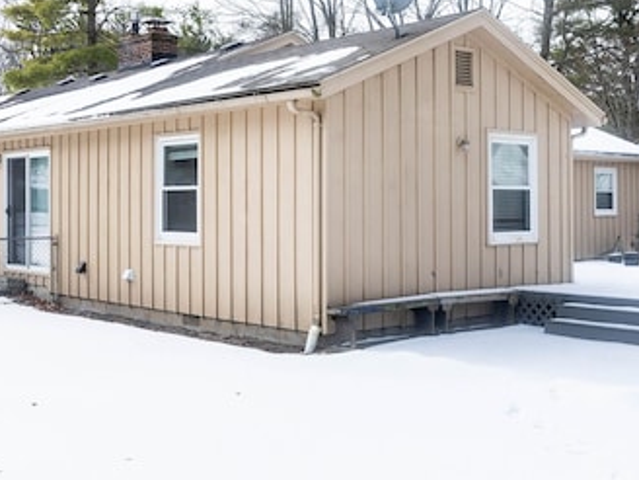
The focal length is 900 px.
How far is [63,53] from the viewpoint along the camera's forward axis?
25871 mm

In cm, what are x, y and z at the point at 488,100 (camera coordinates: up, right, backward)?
(151, 182, -972)

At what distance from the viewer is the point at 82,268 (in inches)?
446

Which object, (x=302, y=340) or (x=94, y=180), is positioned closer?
(x=302, y=340)

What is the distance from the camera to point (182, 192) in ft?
31.7

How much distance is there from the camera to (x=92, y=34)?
26.1 meters

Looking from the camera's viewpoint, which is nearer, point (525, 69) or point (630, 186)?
point (525, 69)

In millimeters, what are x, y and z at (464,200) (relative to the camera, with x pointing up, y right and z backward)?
(421, 1514, -9457)

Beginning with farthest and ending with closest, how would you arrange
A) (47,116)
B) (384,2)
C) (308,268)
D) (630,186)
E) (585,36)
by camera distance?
(585,36), (630,186), (47,116), (384,2), (308,268)

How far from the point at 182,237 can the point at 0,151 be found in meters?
5.06

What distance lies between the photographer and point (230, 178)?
894cm

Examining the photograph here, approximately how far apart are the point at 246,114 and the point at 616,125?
73.8ft

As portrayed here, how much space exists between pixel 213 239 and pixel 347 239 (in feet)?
5.32

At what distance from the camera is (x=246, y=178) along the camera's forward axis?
344 inches

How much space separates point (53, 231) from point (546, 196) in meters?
6.39

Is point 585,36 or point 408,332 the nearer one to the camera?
point 408,332

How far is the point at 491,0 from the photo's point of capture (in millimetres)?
26358

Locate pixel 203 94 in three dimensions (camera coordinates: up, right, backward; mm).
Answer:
(1475, -1179, -9075)

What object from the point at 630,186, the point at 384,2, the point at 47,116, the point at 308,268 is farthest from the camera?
the point at 630,186

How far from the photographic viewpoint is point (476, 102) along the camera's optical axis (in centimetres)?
958

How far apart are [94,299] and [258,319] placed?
328 cm

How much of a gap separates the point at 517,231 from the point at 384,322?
2.15 meters

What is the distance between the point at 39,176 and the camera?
12.6m
